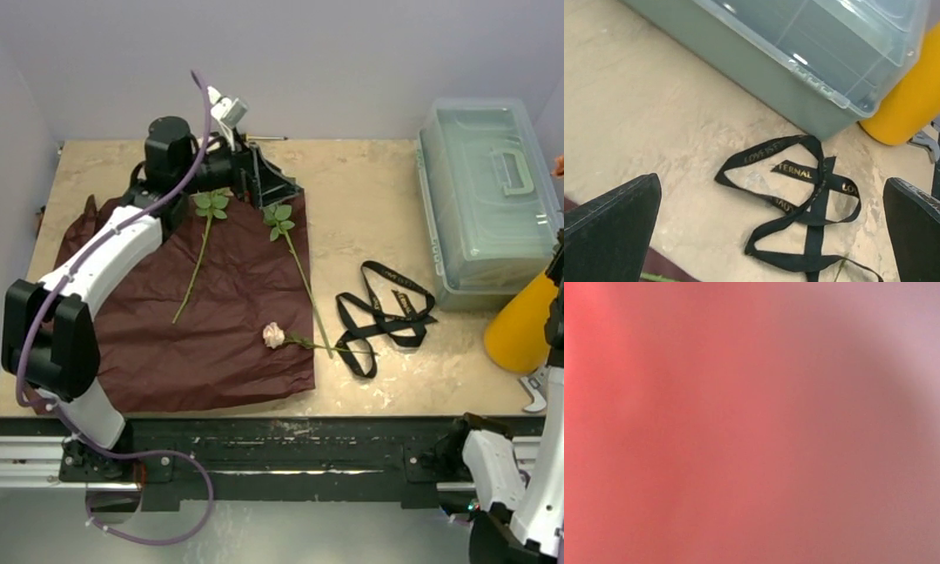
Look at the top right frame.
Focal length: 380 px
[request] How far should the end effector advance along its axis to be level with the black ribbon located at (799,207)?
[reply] 167 millimetres
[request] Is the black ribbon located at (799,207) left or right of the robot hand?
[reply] right
